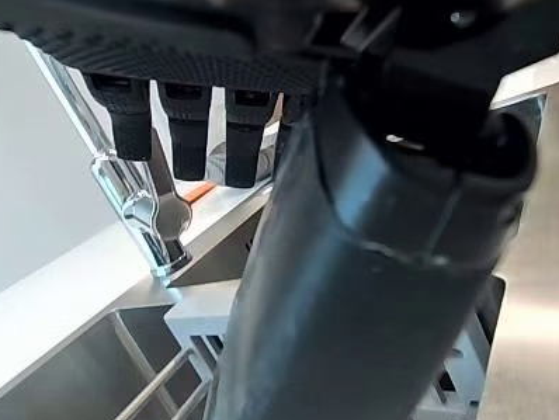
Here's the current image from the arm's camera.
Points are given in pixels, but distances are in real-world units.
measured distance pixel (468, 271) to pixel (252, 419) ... 2 inches
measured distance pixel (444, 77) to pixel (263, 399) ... 2 inches
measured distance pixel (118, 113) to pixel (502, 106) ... 17 inches
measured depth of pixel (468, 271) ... 2 inches
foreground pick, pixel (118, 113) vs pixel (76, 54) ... pixel (76, 54)
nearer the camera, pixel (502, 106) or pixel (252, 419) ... pixel (252, 419)
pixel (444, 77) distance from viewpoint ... 2 inches
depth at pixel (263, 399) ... 3 inches
